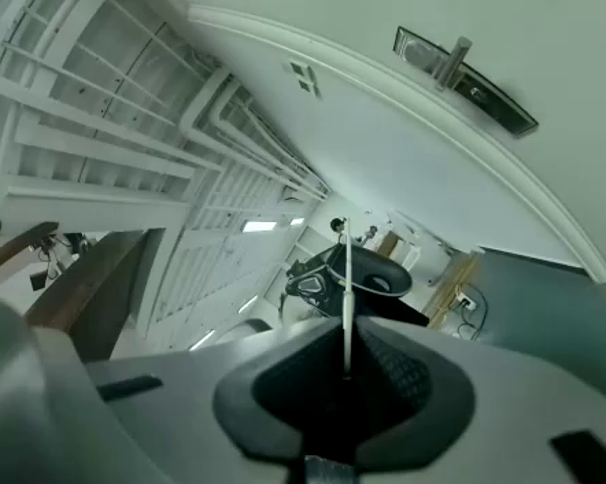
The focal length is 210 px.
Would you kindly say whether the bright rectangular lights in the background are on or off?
They are on.
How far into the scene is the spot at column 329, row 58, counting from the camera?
44.2cm or so.
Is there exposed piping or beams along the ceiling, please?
Yes, there is.
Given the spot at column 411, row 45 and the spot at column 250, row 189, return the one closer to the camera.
the spot at column 411, row 45
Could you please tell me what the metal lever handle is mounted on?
The lever handle is mounted on a rectangular metal plate on the white door.
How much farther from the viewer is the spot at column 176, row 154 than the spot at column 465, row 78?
108.5cm farther.
